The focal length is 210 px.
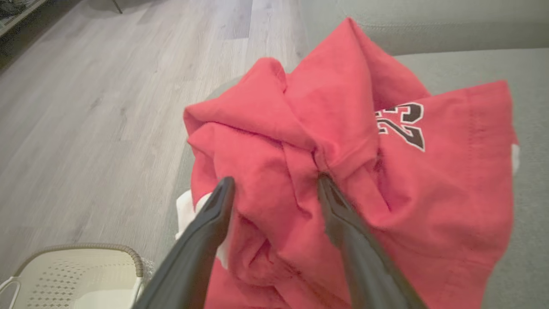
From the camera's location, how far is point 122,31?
1.205m

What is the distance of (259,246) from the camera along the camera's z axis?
10.6 cm

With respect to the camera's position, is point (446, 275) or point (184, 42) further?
point (184, 42)

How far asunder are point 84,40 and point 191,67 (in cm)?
84.4

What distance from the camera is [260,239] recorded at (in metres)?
0.105

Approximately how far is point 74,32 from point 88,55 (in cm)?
40.8

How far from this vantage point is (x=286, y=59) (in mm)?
905

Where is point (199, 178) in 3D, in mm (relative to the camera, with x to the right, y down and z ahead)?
(-46, 19, 133)

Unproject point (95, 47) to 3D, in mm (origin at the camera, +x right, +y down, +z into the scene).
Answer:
(-988, -560, 1137)

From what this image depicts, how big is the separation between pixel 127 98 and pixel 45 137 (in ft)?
1.159

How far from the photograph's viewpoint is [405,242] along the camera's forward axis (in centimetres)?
8.6

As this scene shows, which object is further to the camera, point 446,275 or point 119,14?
point 119,14

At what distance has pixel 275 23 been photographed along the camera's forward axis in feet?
3.538

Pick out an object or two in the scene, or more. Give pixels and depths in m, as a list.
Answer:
- cream perforated basket (109, 251): 0.402 m
- pale wooden floor (86, 107): 0.867 m

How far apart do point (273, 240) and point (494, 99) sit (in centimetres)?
13.0

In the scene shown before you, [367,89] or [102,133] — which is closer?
[367,89]

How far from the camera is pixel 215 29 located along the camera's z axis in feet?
3.610

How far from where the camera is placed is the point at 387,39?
41.2cm
